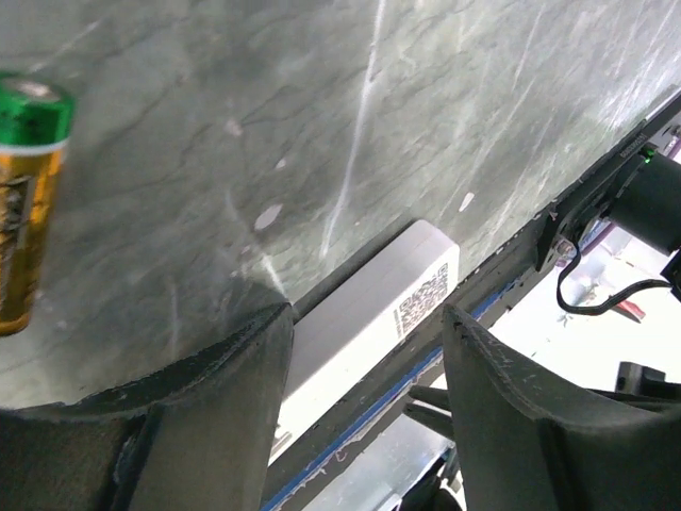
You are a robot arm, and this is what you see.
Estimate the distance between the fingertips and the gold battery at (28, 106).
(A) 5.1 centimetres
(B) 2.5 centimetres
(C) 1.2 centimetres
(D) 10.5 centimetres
(D)
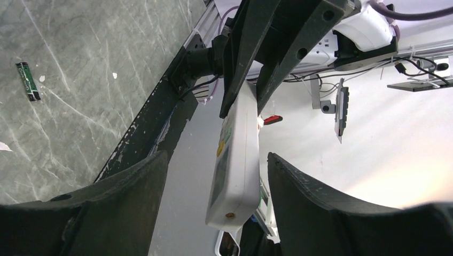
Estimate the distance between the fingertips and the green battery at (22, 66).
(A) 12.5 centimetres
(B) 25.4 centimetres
(B)
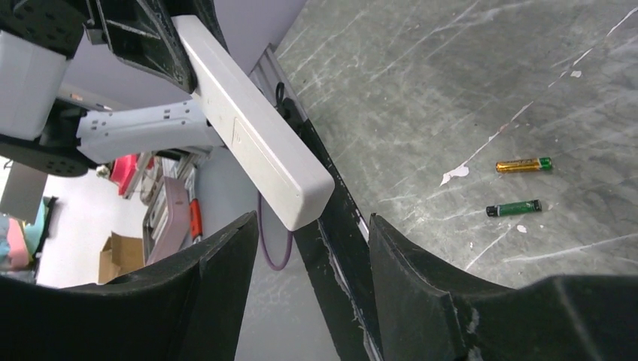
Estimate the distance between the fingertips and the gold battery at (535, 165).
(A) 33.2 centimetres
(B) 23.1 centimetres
(B)
